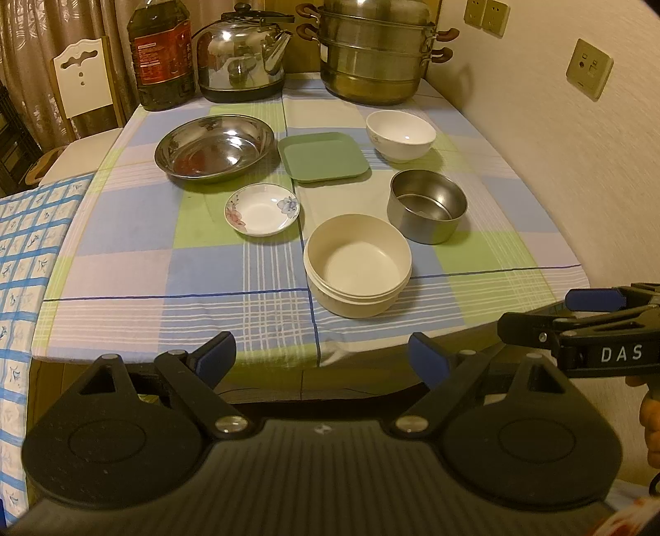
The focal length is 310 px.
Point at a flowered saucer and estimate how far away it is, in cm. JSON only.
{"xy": [263, 209], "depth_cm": 43.5}
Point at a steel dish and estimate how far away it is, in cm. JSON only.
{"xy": [215, 146], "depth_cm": 52.6}
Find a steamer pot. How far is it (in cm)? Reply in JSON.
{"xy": [373, 53], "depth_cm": 55.4}
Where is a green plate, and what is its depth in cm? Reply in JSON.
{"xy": [323, 156], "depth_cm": 52.0}
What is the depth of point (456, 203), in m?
0.423
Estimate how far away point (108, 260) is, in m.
0.362
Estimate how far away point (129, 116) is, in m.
1.316
